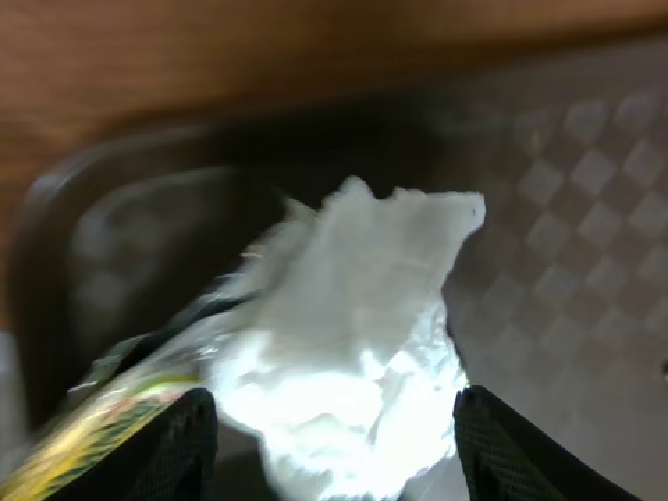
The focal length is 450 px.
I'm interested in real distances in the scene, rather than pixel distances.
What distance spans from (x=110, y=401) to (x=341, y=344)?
2.87 inches

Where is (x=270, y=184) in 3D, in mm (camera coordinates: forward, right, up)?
(148, -21, 22)

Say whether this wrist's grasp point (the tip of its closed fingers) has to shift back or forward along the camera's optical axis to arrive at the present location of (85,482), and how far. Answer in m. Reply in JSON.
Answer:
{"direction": "back", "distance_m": 0.037}

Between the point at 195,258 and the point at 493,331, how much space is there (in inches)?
4.02

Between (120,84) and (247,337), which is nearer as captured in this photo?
(247,337)

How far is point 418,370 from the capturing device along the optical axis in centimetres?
11.3

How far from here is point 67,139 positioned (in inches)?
5.90

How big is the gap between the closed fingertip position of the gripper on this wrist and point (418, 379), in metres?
0.028

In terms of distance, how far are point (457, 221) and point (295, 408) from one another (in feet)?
0.210

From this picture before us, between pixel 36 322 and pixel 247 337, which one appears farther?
pixel 36 322

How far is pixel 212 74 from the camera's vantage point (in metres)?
0.148

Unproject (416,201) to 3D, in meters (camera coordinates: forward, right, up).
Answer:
(0.119, 0.022, 0.013)

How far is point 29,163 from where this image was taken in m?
0.151

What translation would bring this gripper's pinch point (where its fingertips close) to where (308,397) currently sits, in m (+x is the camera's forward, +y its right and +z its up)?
(0.019, -0.006, -0.003)

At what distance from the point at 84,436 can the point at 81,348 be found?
0.036 meters

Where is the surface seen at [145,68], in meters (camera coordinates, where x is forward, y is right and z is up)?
(0.148, -0.062, 0.060)

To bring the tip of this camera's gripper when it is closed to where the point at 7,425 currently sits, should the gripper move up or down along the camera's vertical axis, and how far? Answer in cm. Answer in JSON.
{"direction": "down", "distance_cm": 2.0}

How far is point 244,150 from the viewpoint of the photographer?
0.482ft

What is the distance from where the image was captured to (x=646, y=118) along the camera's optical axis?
145 mm

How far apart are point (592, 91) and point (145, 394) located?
165 millimetres

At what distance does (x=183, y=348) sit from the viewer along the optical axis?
0.440ft

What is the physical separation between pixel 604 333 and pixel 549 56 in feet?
0.305

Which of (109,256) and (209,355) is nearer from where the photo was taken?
(209,355)

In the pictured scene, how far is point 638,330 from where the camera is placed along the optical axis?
0.490 ft

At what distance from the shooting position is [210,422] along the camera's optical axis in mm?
94
